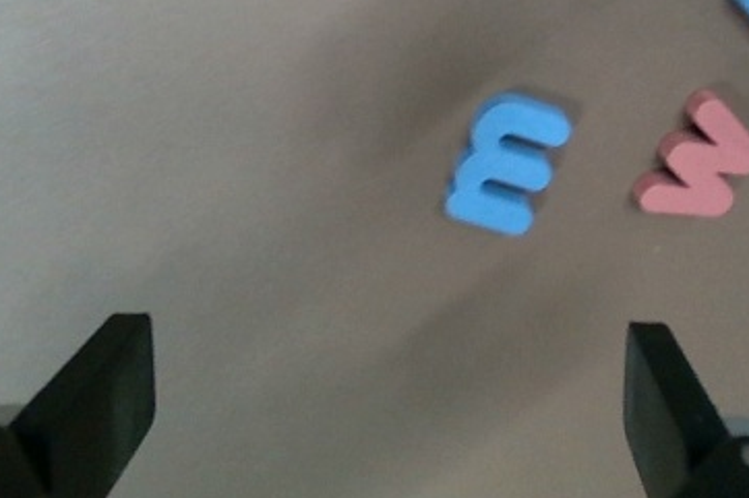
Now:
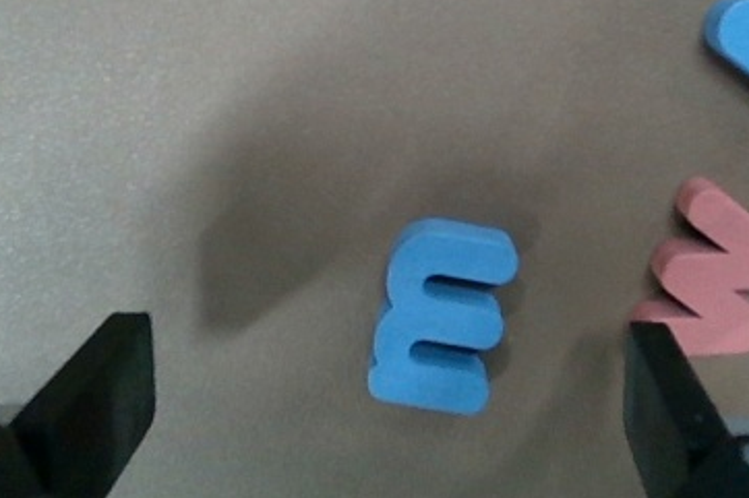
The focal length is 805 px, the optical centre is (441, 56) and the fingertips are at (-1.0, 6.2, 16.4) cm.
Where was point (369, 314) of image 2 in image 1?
[454, 153]
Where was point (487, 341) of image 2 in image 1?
[536, 186]
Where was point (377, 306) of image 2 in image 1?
[461, 150]
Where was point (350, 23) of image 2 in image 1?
out of view
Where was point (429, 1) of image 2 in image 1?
out of view
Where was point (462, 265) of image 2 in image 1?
[529, 130]
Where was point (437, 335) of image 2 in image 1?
[502, 177]
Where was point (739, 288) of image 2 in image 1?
[720, 171]
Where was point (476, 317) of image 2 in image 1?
[532, 167]
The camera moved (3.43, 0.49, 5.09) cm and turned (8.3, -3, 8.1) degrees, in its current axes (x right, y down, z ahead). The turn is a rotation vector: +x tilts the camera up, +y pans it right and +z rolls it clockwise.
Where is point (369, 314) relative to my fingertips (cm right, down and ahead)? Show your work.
Same point in image 1: (454, 153)
Lens distortion: small
Without the rotation = (454, 153) rotated by (-8.3, 3, -8.1) degrees = (520, 268)
Parallax in x = 520 - 369 = 151 px
Pixels from centre = 520 - 441 = 79 px
Depth = (focal length * move right - pixels from centre * move ahead) / parallax = (805 * 3.43 - 79 * 5.09) / 151 = (2761.15 - 402.11) / 151 = 2359.04 / 151 = 15.6 cm
Right of the camera = (x - centre x) * depth / focal length = (369 - 441) * 15.6 / 805 = -1.4 cm
Down from the camera = (y - centre y) * depth / focal length = (314 - 56) * 15.6 / 805 = 5.0 cm
Offset = (right, down, depth) - fingertips = (-1.4, 5.0, 15.6) - (-1.0, 6.2, 16.4) = (-0.4, -1.2, -0.8) cm
Would the fingertips close on that exact spot? maybe
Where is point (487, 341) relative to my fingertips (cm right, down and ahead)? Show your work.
Same point in image 1: (536, 186)
Lens distortion: small
Without the rotation = (536, 186) rotated by (-8.3, 3, -8.1) degrees = (610, 292)
Parallax in x = 610 - 487 = 123 px
Pixels from centre = 610 - 441 = 169 px
Depth = (focal length * move right - pixels from centre * move ahead) / parallax = (805 * 3.43 - 169 * 5.09) / 123 = (2761.15 - 860.21) / 123 = 1900.94 / 123 = 15.5 cm
Right of the camera = (x - centre x) * depth / focal length = (487 - 441) * 15.5 / 805 = 0.9 cm
Down from the camera = (y - centre y) * depth / focal length = (341 - 56) * 15.5 / 805 = 5.5 cm
Offset = (right, down, depth) - fingertips = (0.9, 5.5, 15.5) - (-1.0, 6.2, 16.4) = (1.9, -0.7, -0.9) cm
Would the fingertips close on that exact spot? yes
